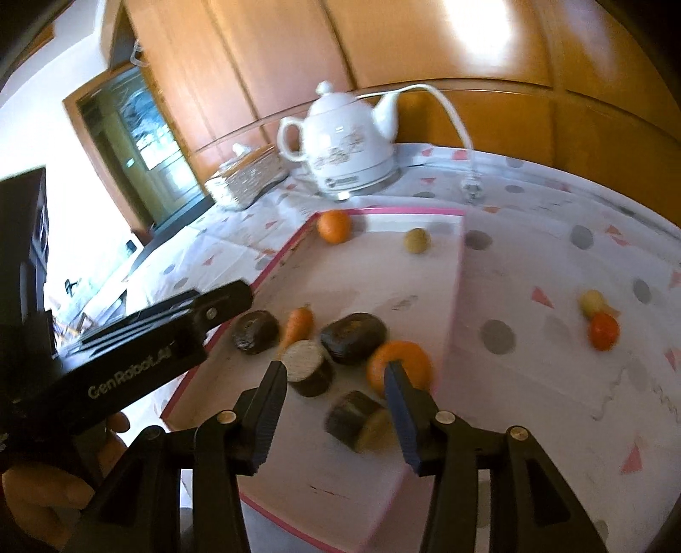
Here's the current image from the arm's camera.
Checking: how far is the spot at 438,113 from my camera right now in inches? Digits only.
13.7

The spot at 288,270 or the spot at 267,409, farther from camera?
spot at 288,270

The spot at 346,474 and the spot at 174,191: which of them is farther from the lens?
spot at 174,191

which one is more distant the spot at 484,166 or the spot at 492,282
spot at 484,166

Say how far the spot at 438,113 is from the spot at 174,191. Measure in inches. Digits only.
163.1

